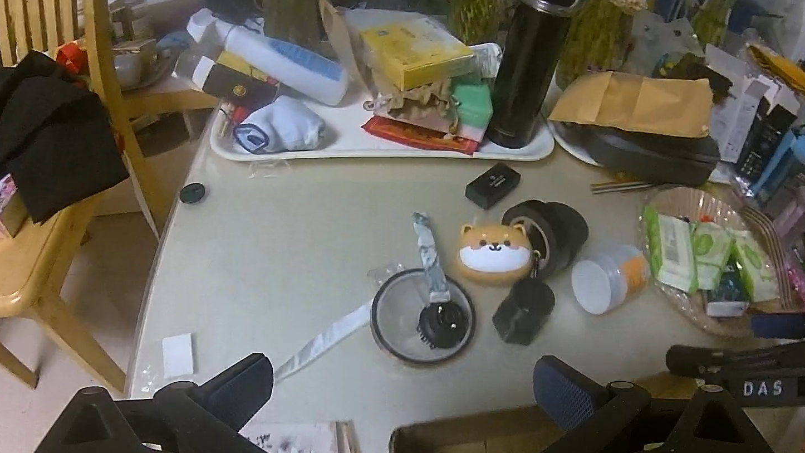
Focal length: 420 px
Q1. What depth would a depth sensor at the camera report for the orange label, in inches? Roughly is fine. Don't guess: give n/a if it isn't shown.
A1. 13 inches

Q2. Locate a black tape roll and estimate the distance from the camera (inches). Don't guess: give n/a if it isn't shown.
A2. x=553, y=233, 13 inches

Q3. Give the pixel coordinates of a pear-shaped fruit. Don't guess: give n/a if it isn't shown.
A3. n/a

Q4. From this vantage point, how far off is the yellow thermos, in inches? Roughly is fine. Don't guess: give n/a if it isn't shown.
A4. n/a

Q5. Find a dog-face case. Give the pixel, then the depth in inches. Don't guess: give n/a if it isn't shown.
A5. x=494, y=253, 14 inches

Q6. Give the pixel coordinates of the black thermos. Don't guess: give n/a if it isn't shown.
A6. x=536, y=55

